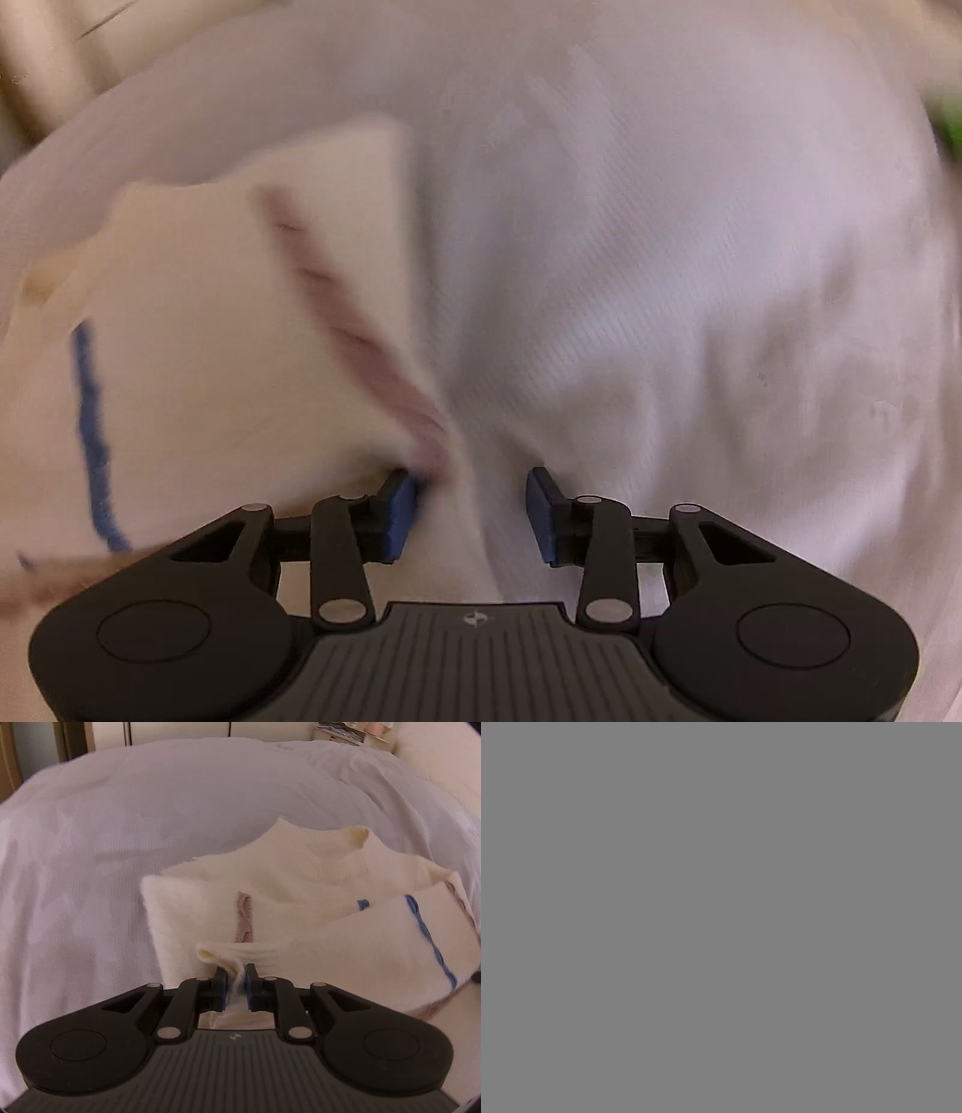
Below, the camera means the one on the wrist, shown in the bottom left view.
the surface at x=396, y=844 minus the surface at x=147, y=866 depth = 7.8 cm
farther from viewpoint the cream knit garment located at x=301, y=914 vs the white bed sheet located at x=119, y=841 = the white bed sheet
the surface at x=82, y=917 z distance from camera = 17.9 cm
estimated depth of the surface at x=390, y=977 = 15.4 cm
